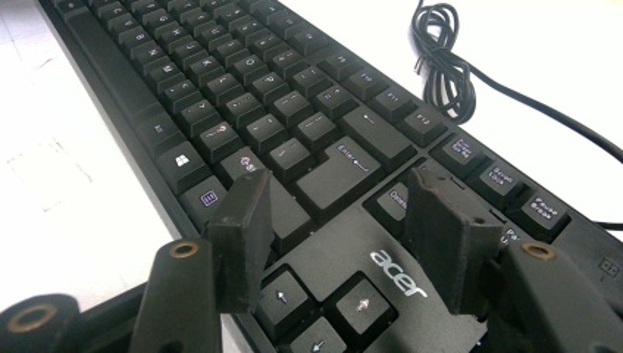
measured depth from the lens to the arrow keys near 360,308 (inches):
4.1
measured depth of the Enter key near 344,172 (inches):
5.2
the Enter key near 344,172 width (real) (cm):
2.0
